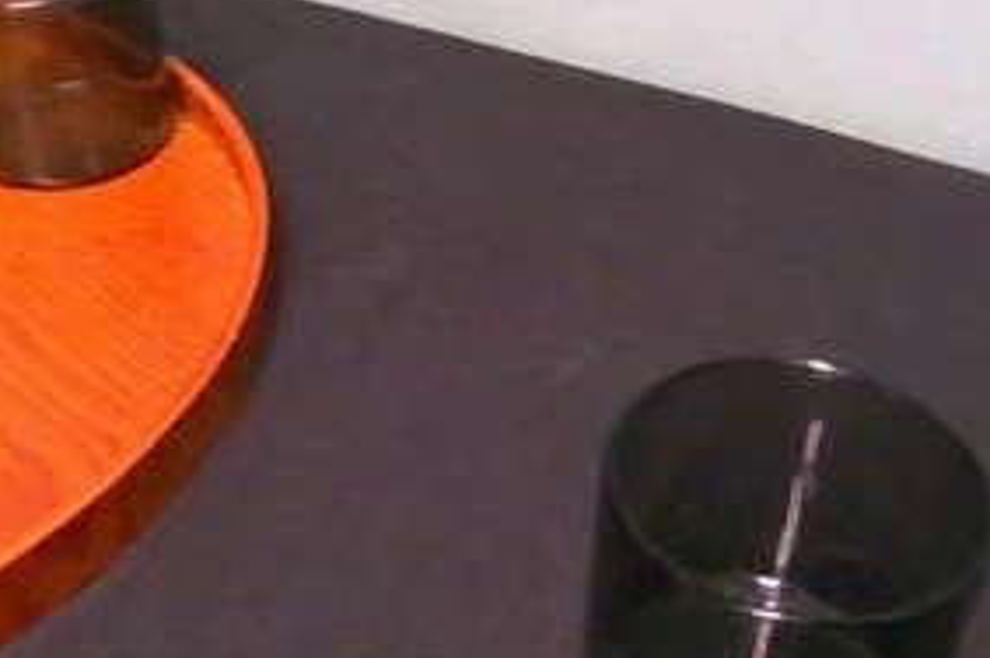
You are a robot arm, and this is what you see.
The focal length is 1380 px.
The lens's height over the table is 8.4 inches.
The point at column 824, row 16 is 1.3 inches above the table.
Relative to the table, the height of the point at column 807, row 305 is 0.0 inches.
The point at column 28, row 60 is 1.8 inches above the table.
